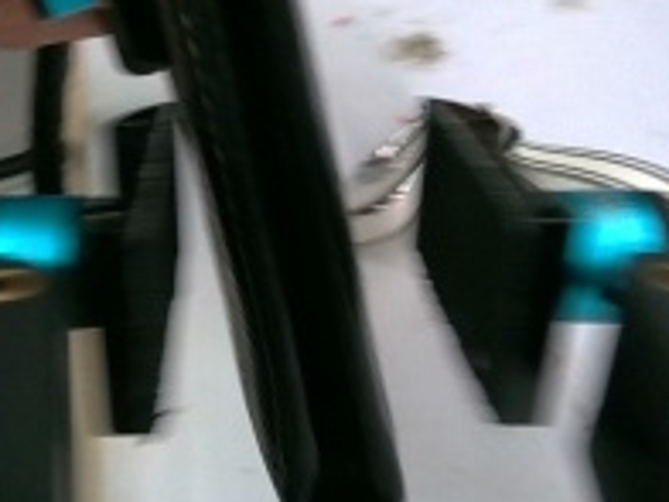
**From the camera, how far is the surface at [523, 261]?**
9.4 cm

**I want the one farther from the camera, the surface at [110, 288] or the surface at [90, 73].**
the surface at [90, 73]

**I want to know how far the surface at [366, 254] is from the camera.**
27.2 cm

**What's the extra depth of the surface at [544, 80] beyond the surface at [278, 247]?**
23.9 cm

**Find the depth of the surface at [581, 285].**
9.5 cm

